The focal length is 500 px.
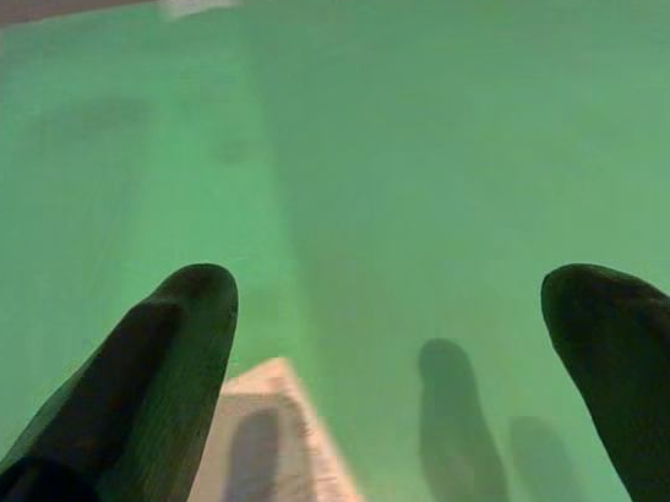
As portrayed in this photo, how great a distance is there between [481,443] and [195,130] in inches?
7.37

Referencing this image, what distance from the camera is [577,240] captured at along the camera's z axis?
18.9cm

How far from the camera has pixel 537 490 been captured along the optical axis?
133 mm

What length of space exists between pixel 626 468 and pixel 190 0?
0.362 meters

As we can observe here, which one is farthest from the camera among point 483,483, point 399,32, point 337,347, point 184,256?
point 399,32

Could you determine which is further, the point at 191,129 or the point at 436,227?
the point at 191,129

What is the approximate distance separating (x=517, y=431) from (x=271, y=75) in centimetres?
21.7

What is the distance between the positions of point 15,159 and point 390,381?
200 mm

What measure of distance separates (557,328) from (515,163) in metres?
0.139

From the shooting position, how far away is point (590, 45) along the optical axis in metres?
0.289

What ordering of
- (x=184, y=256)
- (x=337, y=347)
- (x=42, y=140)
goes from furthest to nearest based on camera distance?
(x=42, y=140)
(x=184, y=256)
(x=337, y=347)

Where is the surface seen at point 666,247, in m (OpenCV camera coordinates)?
(0.128, -0.001, 0.186)

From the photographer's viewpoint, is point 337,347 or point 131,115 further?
point 131,115

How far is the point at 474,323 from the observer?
0.548 feet

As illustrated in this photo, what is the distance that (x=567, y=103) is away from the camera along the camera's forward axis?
249mm

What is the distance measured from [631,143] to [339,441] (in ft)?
0.632

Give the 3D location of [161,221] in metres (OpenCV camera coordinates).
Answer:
(-0.070, -0.012, 0.205)

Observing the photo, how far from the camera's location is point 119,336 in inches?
2.85

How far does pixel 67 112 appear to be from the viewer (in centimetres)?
25.8

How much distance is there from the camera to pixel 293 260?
189 millimetres

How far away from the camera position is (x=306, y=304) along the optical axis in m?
0.175

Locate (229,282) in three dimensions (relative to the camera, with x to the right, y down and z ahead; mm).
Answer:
(-21, 6, 100)
